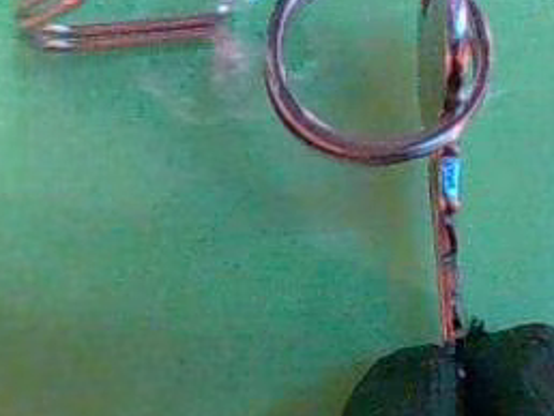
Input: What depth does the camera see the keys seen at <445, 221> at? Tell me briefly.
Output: 0.104 meters from the camera.
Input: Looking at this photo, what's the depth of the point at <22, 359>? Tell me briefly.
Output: Roughly 0.110 meters.
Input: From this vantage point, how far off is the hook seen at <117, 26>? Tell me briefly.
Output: 0.115 meters or so.
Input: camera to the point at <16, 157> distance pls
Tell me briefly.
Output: Roughly 0.114 meters from the viewpoint.
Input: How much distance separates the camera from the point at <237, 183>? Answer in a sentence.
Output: It's roughly 0.109 meters from the lens.
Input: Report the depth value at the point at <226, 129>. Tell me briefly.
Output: 0.110 meters from the camera.
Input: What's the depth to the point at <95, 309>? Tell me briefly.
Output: Around 0.110 meters.
